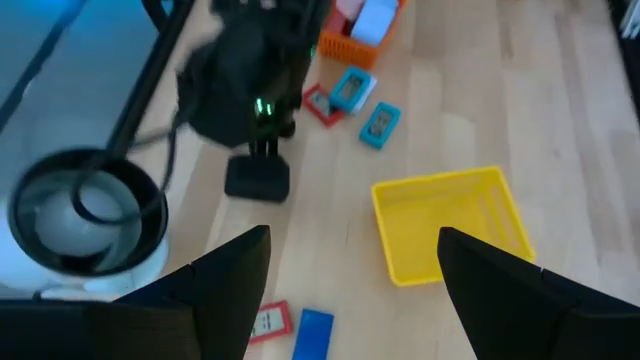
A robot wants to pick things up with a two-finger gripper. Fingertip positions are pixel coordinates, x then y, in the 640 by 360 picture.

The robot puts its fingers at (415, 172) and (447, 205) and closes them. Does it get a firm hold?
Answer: Yes

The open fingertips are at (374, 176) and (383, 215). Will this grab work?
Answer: No

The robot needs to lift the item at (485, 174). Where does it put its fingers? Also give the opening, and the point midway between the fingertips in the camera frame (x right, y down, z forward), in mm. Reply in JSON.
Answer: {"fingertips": [[431, 168], [443, 206]], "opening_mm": 52, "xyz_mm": [140, 5, 395]}

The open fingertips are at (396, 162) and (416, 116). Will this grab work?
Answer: No

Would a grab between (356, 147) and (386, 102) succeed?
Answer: Yes

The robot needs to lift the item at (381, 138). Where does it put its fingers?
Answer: [[361, 118], [398, 136]]

